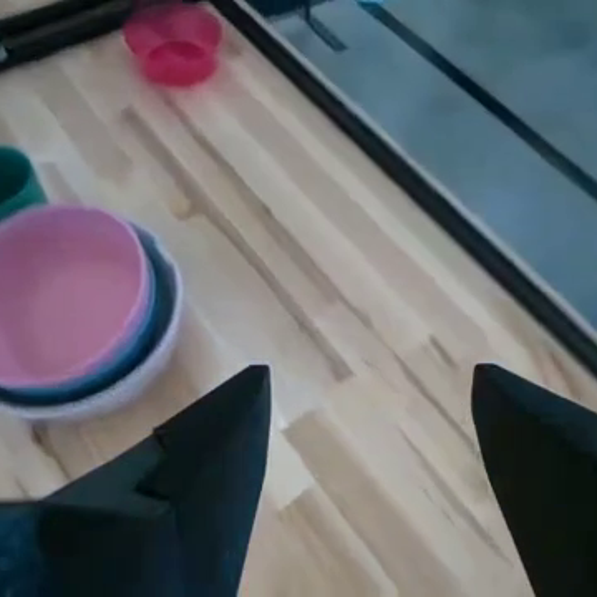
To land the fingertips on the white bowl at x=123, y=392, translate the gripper sixteen centimetres left, fifteen centimetres down and twenty-six centimetres forward.
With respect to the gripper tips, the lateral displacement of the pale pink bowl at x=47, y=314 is twenty-five centimetres left.
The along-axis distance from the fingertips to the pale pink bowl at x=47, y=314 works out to thirty-two centimetres.
